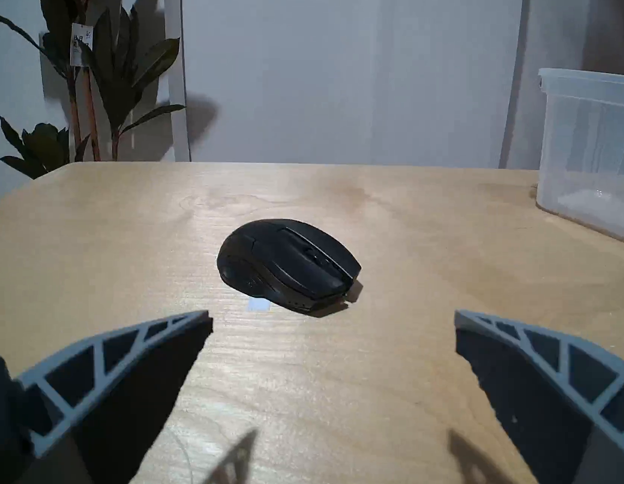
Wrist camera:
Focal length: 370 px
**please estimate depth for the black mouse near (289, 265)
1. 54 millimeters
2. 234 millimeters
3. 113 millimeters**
2

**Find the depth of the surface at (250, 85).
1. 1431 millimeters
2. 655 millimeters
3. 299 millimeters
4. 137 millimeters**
1

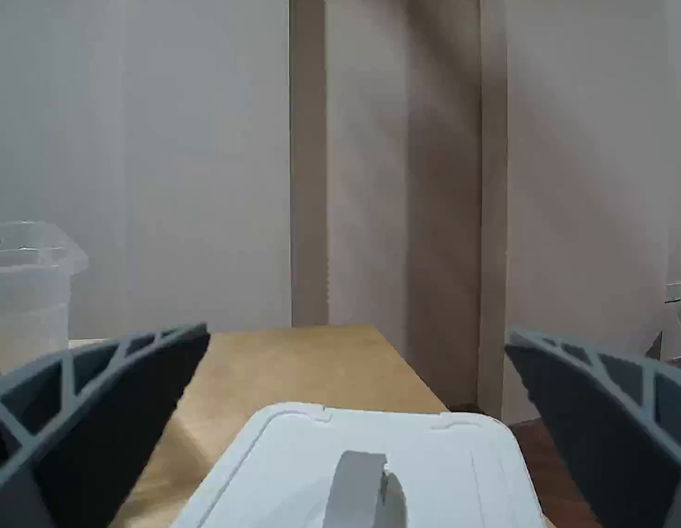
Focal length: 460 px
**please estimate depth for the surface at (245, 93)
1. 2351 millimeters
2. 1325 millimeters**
2

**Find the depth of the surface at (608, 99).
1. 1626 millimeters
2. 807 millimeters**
1

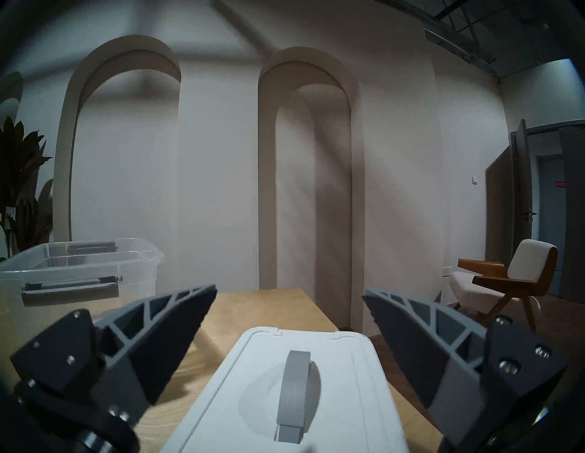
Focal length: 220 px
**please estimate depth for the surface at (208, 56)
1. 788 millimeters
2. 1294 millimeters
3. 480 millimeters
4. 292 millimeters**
2

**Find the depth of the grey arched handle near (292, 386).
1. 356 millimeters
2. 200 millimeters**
2

